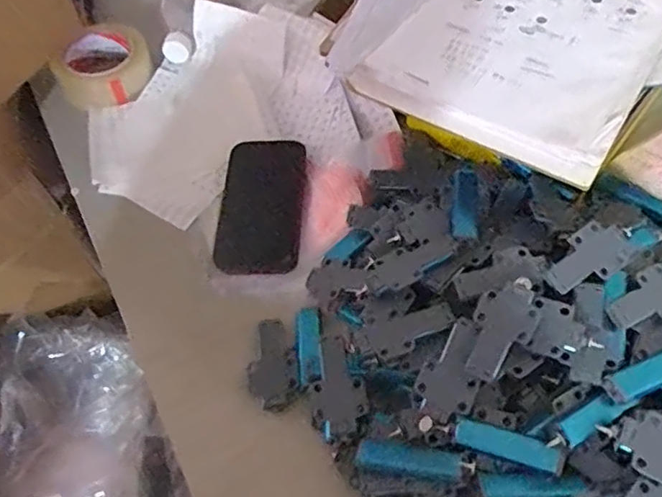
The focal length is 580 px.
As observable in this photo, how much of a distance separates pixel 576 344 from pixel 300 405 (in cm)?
22.1

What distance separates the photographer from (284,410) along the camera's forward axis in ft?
1.580

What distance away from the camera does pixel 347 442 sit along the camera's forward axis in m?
0.454

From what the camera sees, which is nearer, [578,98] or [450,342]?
[450,342]

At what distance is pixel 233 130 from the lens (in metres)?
0.638

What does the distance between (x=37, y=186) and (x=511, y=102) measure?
1.851 ft

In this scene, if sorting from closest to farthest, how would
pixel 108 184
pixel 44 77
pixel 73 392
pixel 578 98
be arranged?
pixel 578 98
pixel 108 184
pixel 44 77
pixel 73 392

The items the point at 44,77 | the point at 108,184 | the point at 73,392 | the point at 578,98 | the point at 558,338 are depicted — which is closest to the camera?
the point at 558,338

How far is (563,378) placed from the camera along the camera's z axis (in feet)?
1.410

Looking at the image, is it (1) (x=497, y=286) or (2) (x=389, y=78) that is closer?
(1) (x=497, y=286)

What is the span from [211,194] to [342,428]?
0.965 ft

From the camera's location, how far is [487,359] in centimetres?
43.2

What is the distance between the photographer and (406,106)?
0.522 meters

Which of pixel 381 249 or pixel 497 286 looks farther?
pixel 381 249

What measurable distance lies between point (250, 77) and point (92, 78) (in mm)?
185

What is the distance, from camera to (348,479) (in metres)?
0.447

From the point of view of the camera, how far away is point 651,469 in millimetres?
391

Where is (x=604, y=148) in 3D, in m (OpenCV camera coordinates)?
(0.220, -0.081, 0.468)

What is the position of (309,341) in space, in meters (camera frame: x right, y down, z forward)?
(-0.019, 0.081, 0.502)

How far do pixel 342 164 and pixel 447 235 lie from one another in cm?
16.7

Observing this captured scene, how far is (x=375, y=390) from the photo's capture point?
45.5cm

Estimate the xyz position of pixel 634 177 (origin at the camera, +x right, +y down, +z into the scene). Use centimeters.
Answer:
(30.9, -7.2, 59.5)

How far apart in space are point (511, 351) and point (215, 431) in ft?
0.818
